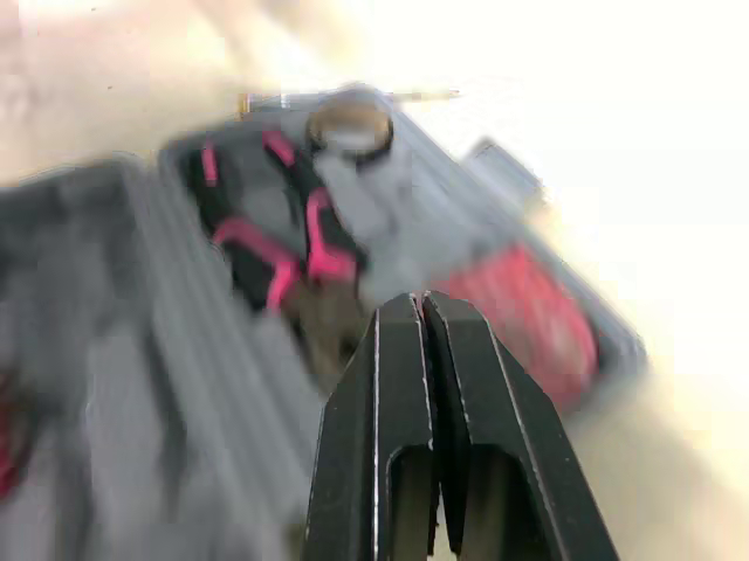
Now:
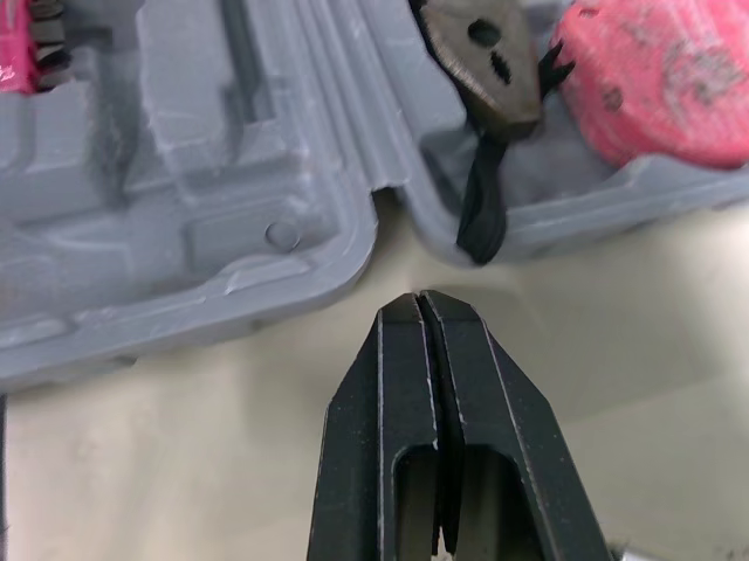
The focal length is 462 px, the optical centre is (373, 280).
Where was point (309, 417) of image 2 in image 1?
out of view
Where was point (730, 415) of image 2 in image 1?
out of view
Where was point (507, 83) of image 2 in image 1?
hidden
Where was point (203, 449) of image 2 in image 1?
out of view
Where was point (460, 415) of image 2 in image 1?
on the gripper
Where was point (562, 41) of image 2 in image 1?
hidden
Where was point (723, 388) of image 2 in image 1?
out of view
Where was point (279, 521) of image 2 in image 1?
out of view
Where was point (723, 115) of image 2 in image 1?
hidden
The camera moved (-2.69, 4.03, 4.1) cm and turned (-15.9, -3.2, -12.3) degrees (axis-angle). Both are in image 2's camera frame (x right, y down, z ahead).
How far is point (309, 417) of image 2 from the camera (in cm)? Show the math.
Same point in image 1: out of view, so can't triangulate
Depth by eye ≈ 9.2 cm
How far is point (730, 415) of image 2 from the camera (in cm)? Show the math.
Same point in image 1: out of view, so can't triangulate
Depth by eye ≈ 9.8 cm
